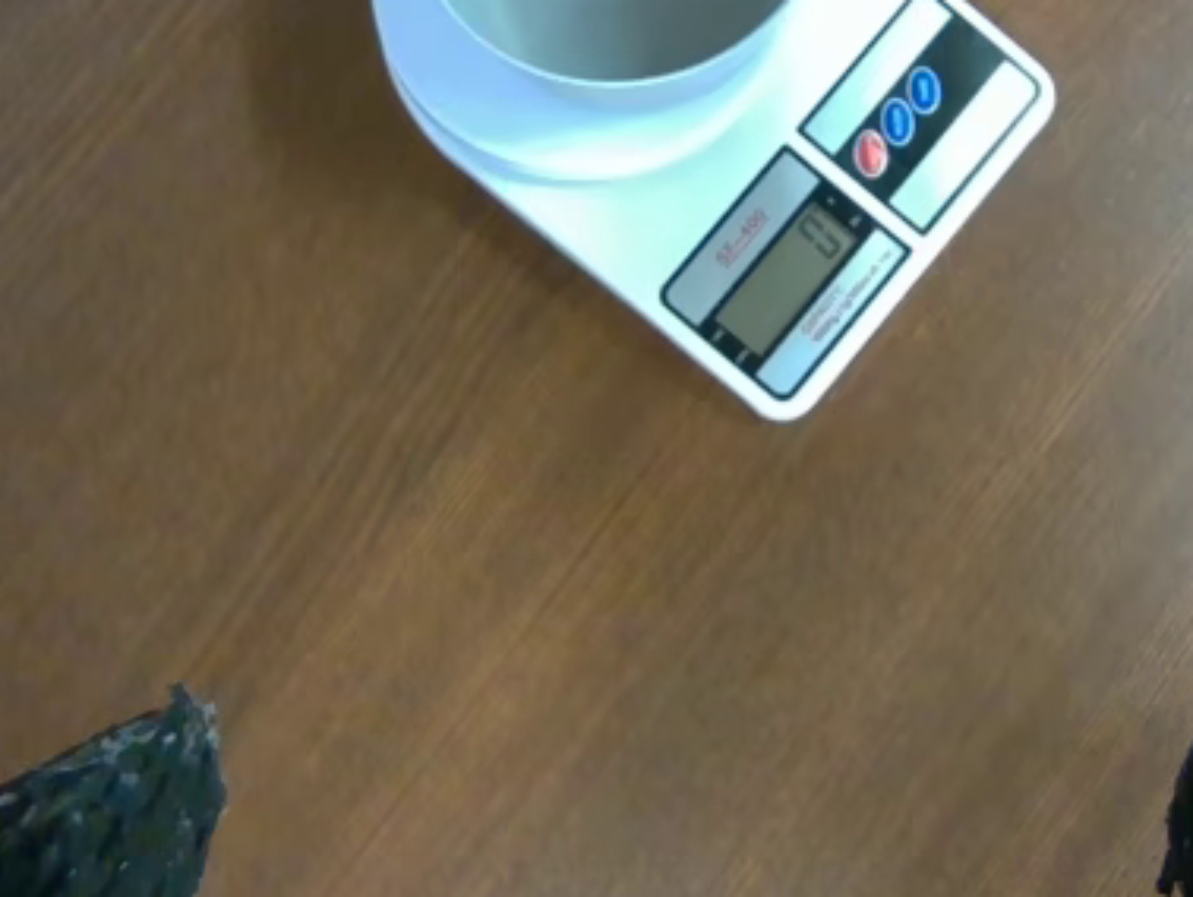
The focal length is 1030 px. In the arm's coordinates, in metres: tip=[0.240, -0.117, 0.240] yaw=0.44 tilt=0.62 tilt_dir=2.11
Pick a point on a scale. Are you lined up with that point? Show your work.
Scale: pixel (762, 203)
Where the gripper would land if lowered vertically: (757, 635)
Offset right in the image: about 0.002 m
Offset up in the image: about 0.142 m
Image right, in the arm's axes = (cos(yaw), sin(yaw)) = (cos(0.44), sin(0.44)) = (0.905, 0.426)
Image up, in the arm's axes = (-sin(yaw), cos(yaw)) = (-0.426, 0.905)
Move = offset right * image right + offset up * image up = 0.002 * (0.905, 0.426) + 0.142 * (-0.426, 0.905) = (-0.059, 0.129) m
Goal = tip + move = (0.240, -0.117) + (-0.059, 0.129) = (0.181, 0.012) m
Distance to move = sqrt((-0.059)^2 + 0.129^2) = 0.142 m
Lined up (within 0.02 m)? 0.142 >= 0.02, so no
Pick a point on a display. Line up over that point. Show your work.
Display: pixel (812, 251)
Where the gripper would land if lowered vertically: (757, 635)
Offset right in the image: about 0.018 m
Offset up in the image: about 0.126 m
Image right, in the arm's axes = (cos(yaw), sin(yaw)) = (cos(0.44), sin(0.44)) = (0.905, 0.426)
Image up, in the arm's axes = (-sin(yaw), cos(yaw)) = (-0.426, 0.905)
Move = offset right * image right + offset up * image up = 0.018 * (0.905, 0.426) + 0.126 * (-0.426, 0.905) = (-0.037, 0.122) m
Goal = tip + move = (0.240, -0.117) + (-0.037, 0.122) = (0.203, 0.005) m
Distance to move = sqrt((-0.037)^2 + 0.122^2) = 0.127 m
Lined up to begin with (within 0.02 m)? 0.127 >= 0.02, so no
